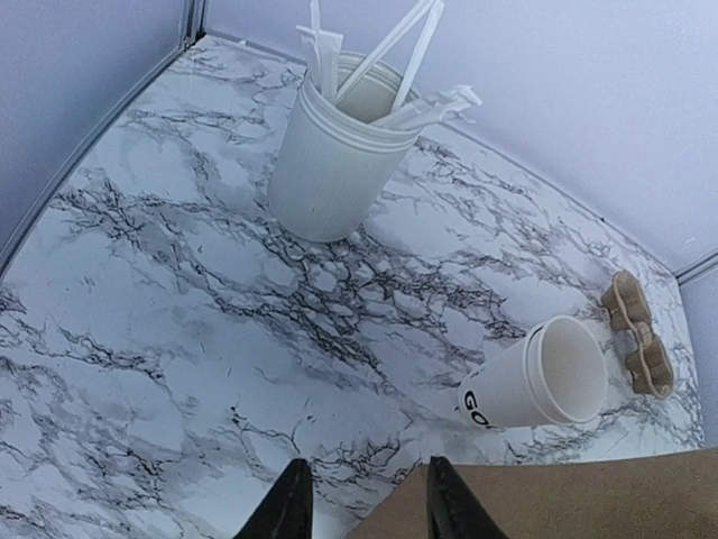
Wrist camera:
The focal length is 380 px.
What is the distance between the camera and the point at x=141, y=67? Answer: From the viewpoint of this photo, the point at x=141, y=67 is 42.1 cm away.
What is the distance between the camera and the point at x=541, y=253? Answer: From the viewpoint of this photo, the point at x=541, y=253 is 51.2 cm away.
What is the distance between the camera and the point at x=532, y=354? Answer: From the viewpoint of this photo, the point at x=532, y=354 is 26.0 cm away.
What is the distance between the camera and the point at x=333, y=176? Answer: From the viewpoint of this photo, the point at x=333, y=176 is 29.7 cm away.
